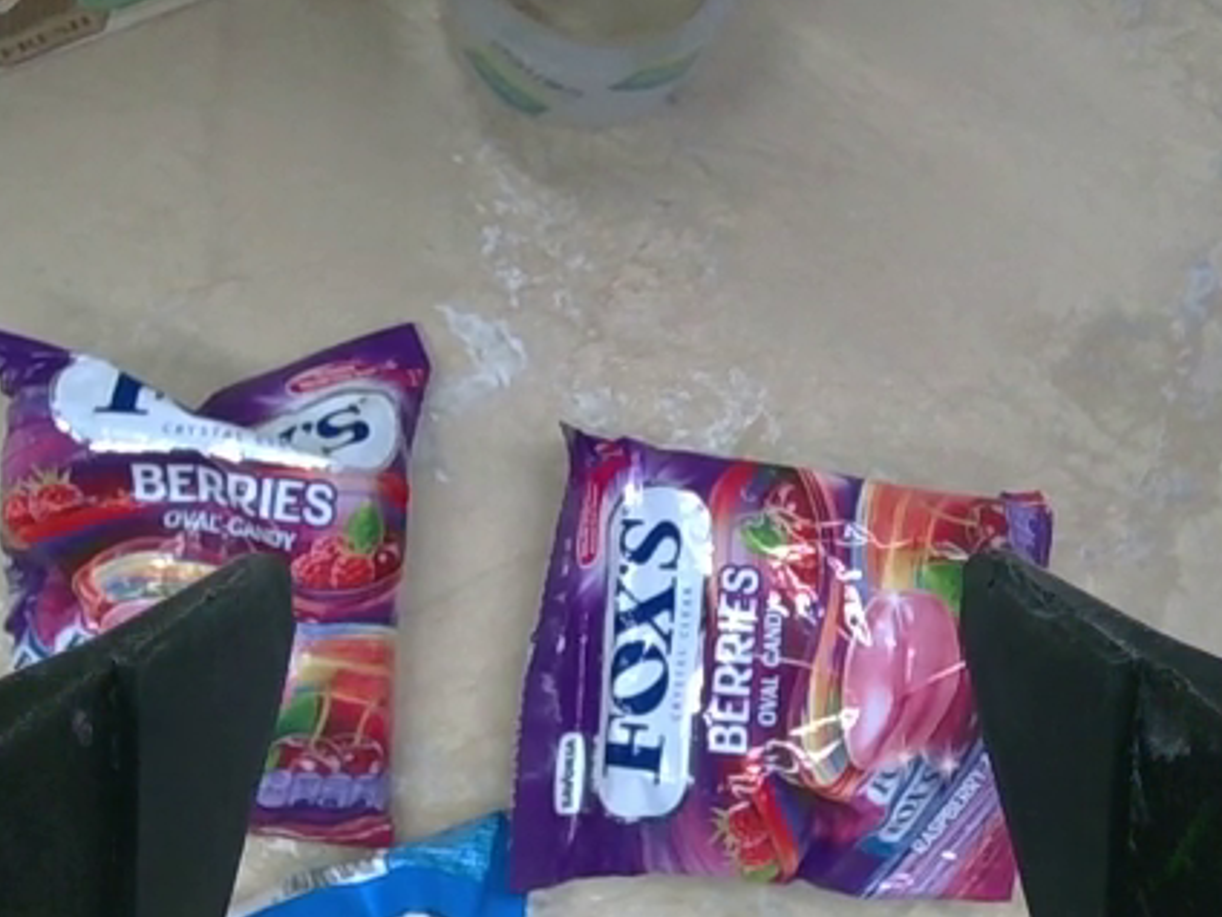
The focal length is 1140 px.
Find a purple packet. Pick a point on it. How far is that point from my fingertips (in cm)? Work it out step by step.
Where the fingertips would meet: at (624, 574), depth: about 15.0 cm
Purple packet: at (773, 670), depth: about 32.0 cm
Ahead = object depth - fingertip depth = 32.0 - 15.0 = 17.0 cm
Right of the fingertips: about 4.1 cm
Down from the fingertips: about 4.5 cm
Total distance = sqrt(ahead^2 + right^2 + down^2) = sqrt(17.0^2 + 4.1^2 + 4.5^2) = 18.1 cm
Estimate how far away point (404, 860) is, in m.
0.318
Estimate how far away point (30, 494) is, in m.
0.290
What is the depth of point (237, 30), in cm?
35.8
